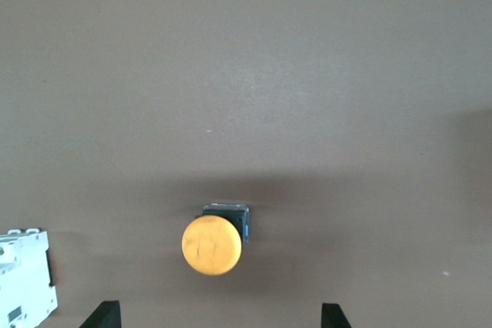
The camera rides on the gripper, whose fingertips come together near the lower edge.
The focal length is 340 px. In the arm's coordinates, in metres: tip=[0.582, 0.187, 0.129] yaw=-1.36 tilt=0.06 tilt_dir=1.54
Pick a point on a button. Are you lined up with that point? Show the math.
Button: pixel (211, 246)
Where the gripper would land: (235, 270)
Offset right in the image ~ -0.015 m
Offset up in the image ~ 0.016 m
Image right, in the arm's axes = (cos(yaw), sin(yaw)) = (cos(-1.36), sin(-1.36)) = (0.209, -0.978)
Image up, in the arm's axes = (-sin(yaw), cos(yaw)) = (0.978, 0.209)
Move = offset right * image right + offset up * image up = -0.015 * (0.209, -0.978) + 0.016 * (0.978, 0.209) = (0.013, 0.018) m
Goal = tip + move = (0.582, 0.187) + (0.013, 0.018) = (0.595, 0.205) m
Length of the move = sqrt(0.013**2 + 0.018**2) = 0.022 m
Lined up (within 0.02 m)? 0.022 >= 0.02, so no
